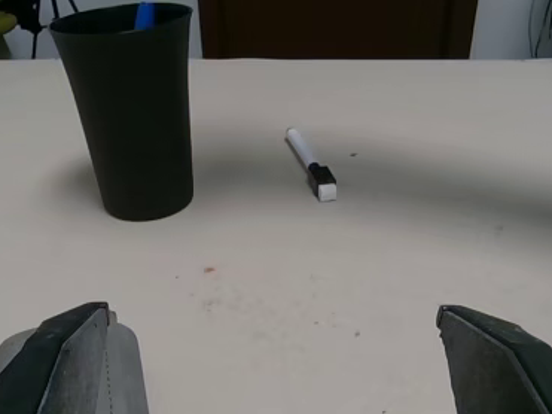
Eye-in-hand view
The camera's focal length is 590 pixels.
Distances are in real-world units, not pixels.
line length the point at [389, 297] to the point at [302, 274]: 4.5 centimetres
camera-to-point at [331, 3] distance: 194.4 centimetres
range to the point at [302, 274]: 30.2 centimetres
